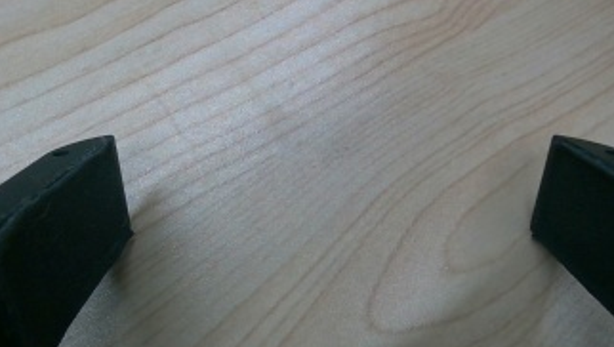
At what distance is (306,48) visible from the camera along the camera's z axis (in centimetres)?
11.3

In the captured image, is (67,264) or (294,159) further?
(294,159)

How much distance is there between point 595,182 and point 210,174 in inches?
3.11

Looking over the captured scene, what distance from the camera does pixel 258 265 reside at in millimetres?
93

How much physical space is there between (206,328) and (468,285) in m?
0.058

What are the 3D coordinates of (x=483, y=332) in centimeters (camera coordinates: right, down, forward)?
(3.7, 3.4, 8.8)

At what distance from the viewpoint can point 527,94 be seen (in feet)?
0.360

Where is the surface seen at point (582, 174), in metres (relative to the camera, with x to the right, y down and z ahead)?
(0.049, 0.000, 0.073)

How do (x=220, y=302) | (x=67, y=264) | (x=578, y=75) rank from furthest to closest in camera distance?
1. (x=578, y=75)
2. (x=220, y=302)
3. (x=67, y=264)

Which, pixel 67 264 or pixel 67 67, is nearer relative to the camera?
pixel 67 264

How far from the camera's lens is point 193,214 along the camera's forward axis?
0.319 feet

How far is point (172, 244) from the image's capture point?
95 mm

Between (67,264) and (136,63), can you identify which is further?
(136,63)

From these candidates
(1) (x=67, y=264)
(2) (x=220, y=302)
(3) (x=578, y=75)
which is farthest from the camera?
(3) (x=578, y=75)

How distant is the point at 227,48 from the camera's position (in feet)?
0.370

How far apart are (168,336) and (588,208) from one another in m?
0.085

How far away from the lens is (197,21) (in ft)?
0.379

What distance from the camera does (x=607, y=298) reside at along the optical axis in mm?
71

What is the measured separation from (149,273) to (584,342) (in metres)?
0.095

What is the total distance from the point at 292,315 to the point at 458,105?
6.7 centimetres

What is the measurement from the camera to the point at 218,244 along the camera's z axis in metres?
0.095

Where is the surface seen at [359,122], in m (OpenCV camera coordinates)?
(0.013, -0.013, 0.106)

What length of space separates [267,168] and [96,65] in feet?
0.182
